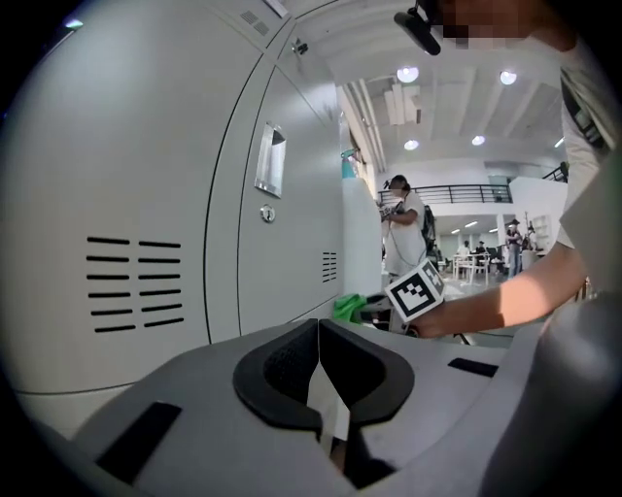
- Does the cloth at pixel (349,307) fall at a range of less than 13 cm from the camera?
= No
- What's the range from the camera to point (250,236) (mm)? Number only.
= 145
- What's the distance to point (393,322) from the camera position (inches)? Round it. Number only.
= 9
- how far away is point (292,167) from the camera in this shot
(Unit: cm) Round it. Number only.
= 21
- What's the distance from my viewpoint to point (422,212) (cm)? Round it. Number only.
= 124
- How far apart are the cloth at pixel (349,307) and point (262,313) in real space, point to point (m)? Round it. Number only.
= 0.19
